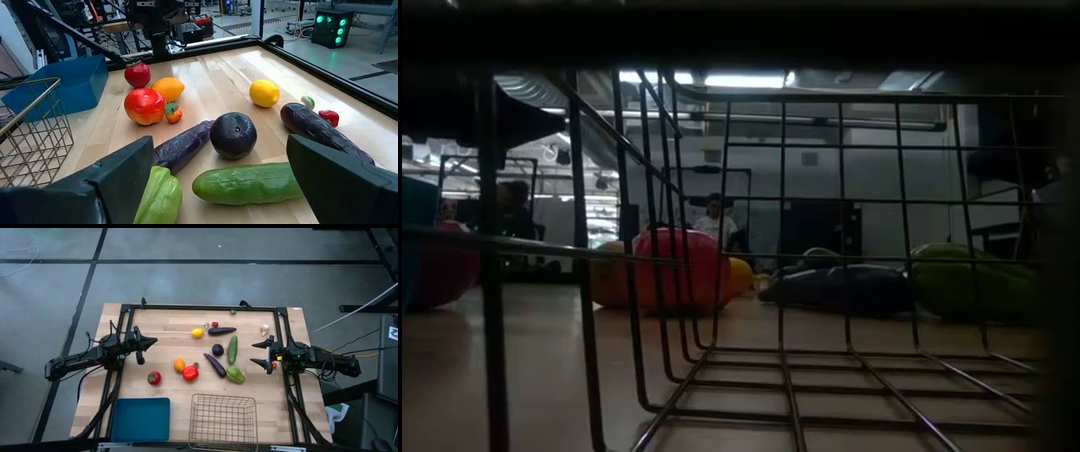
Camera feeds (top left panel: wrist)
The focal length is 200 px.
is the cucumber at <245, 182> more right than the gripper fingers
Yep
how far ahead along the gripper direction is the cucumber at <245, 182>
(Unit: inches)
Around 3.3 in forward.
